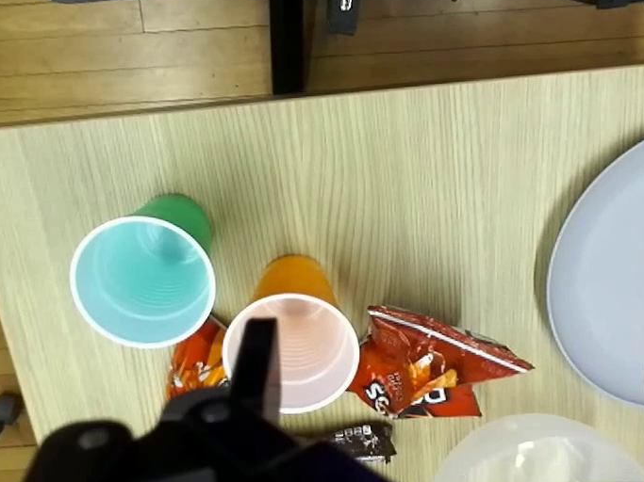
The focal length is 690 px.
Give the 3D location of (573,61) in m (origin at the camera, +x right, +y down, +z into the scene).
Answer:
(0.479, -0.341, 1.325)

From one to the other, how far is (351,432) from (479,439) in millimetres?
114

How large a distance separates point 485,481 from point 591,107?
0.352m

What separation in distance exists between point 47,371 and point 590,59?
113.5 cm

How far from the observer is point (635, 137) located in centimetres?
54.3

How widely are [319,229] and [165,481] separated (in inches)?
18.02

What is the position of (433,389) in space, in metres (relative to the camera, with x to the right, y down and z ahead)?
(0.087, 0.116, 0.533)

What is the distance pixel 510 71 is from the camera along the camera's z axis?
4.379 ft

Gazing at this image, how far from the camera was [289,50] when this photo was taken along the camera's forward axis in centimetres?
121.5

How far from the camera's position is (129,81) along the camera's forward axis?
1.363m

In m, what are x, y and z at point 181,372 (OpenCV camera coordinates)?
(-0.117, 0.110, 0.575)

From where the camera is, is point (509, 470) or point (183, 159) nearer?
point (183, 159)

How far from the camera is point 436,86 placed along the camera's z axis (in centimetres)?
53.2

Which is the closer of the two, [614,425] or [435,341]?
[435,341]

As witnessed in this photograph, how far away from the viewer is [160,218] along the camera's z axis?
459mm

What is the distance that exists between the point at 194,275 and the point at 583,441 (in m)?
0.376

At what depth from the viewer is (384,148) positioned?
0.545m

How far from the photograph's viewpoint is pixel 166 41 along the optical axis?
4.386 ft

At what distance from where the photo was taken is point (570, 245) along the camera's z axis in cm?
56.8

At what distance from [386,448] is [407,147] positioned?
275mm

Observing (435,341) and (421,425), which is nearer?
(435,341)
